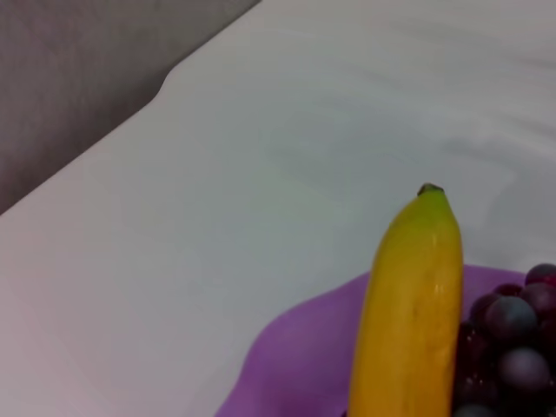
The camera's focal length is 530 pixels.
Which is closer: pixel <128, 208>, pixel <104, 370>? Use a full sentence.
When pixel <128, 208> and pixel <104, 370> are compared by distance to the camera, the closer is pixel <104, 370>.

Is it pixel <507, 23> or pixel <227, 276> that's closer to the camera? Use a full sentence.
In this photo, of pixel <507, 23> and pixel <227, 276>, the one closer to the camera is pixel <227, 276>.

Which object lies further away from the lens, pixel <335, 303> or pixel <130, 82>? Use a full sentence.
Ranking pixel <335, 303> and pixel <130, 82> by depth, the farther comes out as pixel <130, 82>.

please estimate depth for pixel <481, 20>
Give it in mm. Use a full sentence.
Pixel <481, 20> lies at roughly 473 mm from the camera.

